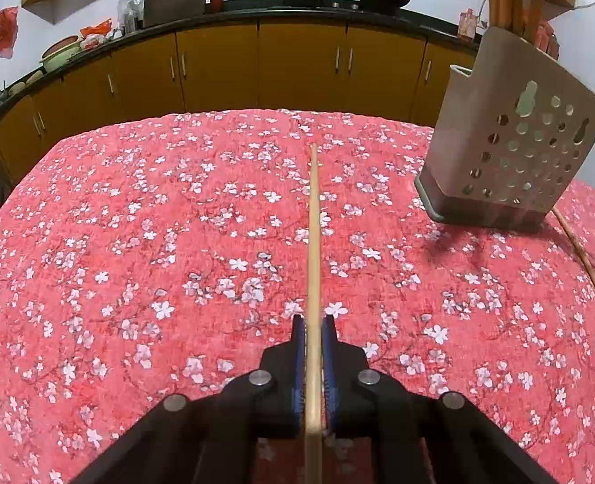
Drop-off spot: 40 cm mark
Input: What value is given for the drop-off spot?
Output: The drop-off spot is at the 40 cm mark.
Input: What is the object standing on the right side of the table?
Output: A beige utensil holder with holes
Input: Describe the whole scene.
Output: A black gripper holds a long, thin wooden stick over a table covered with a red cloth patterned with white flowers. A beige holder with holes in its side stands on the right with sticks in it. Behind the table is a row of brown cabinets under a dark countertop with various items on it.
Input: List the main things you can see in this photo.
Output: Wooden sticks, gripper, utensil holder, flowered tablecloth, cabinets
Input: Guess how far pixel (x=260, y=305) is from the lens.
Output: 0.137 m.
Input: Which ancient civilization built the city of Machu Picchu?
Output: The Inca
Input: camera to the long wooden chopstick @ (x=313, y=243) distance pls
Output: 0.155 m.
